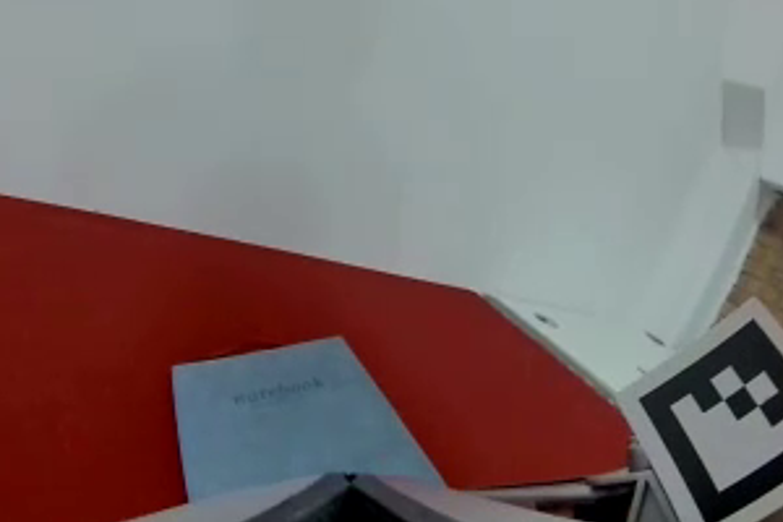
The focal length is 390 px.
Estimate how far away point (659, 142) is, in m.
0.869
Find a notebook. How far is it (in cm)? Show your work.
Position in the image: (285, 418)
Edge pixels: (177, 424), (393, 411)
Apparent size = √((393 - 177)² + (424 - 411)²) = 216 px
Actual size ≈ 15.7 cm
Distance = focal length × actual size / apparent size = 390 × 15.7 / 216 = 28.3 cm
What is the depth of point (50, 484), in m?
0.184
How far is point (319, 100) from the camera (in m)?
0.586
